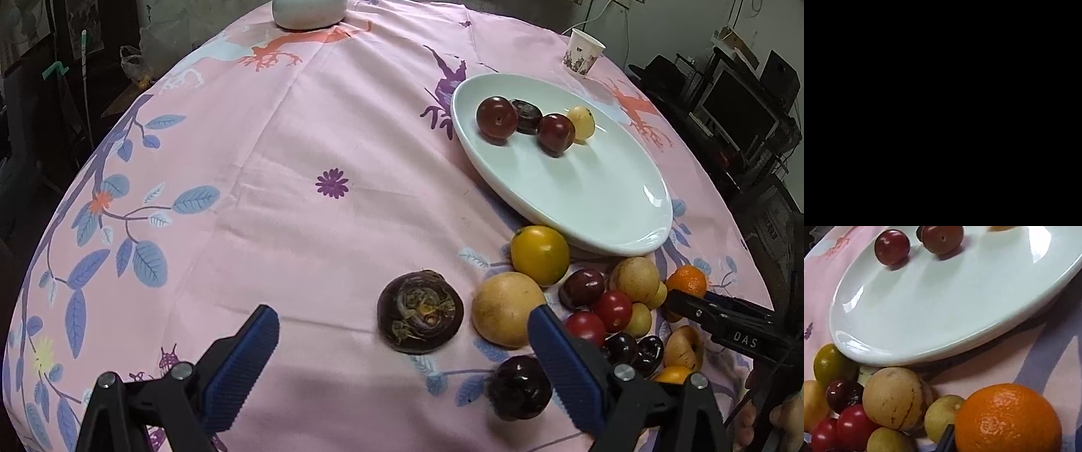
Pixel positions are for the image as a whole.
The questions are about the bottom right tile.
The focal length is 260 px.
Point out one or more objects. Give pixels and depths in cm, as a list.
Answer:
- plate [955,324]: 18.5 cm

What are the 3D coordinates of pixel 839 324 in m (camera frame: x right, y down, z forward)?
(-0.094, -0.014, 0.225)

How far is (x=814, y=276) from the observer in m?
0.46

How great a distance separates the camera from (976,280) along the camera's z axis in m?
0.21

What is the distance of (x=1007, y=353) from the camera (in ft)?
0.51

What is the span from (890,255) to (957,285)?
3.89 inches

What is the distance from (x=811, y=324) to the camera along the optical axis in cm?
33.6

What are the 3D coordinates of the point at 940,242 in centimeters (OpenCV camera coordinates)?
(-0.6, -8.8, 23.4)

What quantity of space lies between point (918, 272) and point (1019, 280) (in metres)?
0.11

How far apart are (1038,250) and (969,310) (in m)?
0.08

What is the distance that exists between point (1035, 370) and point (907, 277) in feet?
0.55

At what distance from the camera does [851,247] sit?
0.45 meters

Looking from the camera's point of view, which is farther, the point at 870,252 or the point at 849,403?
the point at 870,252

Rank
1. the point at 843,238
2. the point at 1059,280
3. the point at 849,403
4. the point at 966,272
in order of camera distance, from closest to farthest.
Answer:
the point at 1059,280
the point at 849,403
the point at 966,272
the point at 843,238

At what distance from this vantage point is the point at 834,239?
57.8cm

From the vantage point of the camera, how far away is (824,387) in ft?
0.66

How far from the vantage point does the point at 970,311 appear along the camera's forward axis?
0.19 metres
